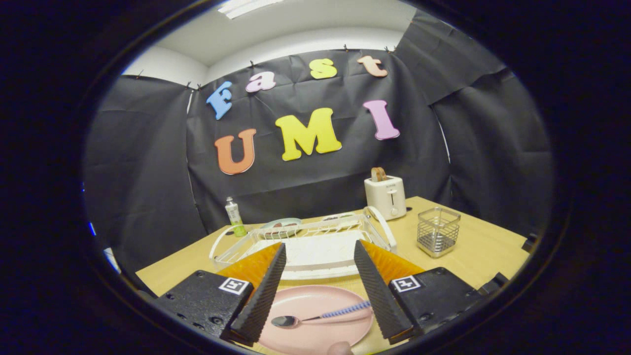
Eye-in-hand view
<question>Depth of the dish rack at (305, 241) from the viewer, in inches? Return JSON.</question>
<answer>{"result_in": 18.9}</answer>
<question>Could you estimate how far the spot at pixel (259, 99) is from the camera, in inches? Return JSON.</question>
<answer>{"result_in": 33.6}</answer>
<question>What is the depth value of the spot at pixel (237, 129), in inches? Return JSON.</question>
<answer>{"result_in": 34.2}</answer>
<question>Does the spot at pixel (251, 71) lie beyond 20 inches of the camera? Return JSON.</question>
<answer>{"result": true}</answer>
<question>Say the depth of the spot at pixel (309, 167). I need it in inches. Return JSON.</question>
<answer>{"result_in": 35.0}</answer>
